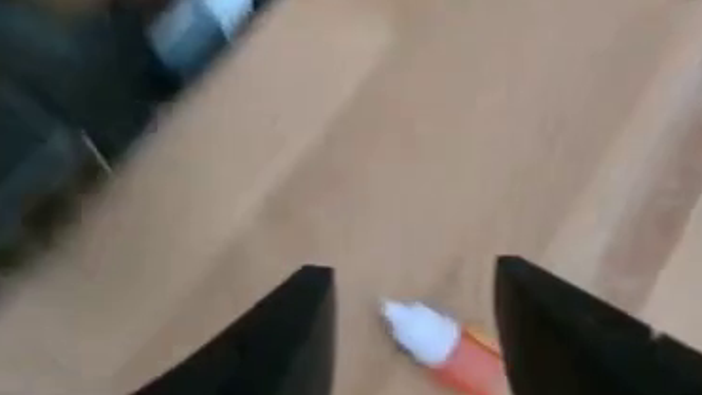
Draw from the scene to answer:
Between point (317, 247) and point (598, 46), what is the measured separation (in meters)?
0.147

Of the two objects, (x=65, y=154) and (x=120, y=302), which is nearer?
(x=65, y=154)

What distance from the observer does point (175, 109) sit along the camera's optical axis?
0.209 metres

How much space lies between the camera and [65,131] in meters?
0.153

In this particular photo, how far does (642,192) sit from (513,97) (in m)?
0.066

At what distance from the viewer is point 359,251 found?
21.6 cm

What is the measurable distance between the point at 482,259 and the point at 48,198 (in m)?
0.145

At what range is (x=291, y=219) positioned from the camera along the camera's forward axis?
0.213 meters

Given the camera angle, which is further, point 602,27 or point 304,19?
point 602,27

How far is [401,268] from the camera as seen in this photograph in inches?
8.62

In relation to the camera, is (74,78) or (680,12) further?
(680,12)

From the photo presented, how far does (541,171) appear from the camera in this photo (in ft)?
0.782

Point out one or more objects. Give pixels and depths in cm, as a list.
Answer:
- bottle (441,352): 20.3 cm

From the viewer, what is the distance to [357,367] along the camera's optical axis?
21.0 centimetres

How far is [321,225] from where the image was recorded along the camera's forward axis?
0.215 metres

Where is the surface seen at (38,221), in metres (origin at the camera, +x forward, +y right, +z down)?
(0.178, -0.090, 0.007)

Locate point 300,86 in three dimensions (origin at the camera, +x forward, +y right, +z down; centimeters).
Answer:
(22.1, -1.8, -4.0)

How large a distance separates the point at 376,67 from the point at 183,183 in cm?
8.2
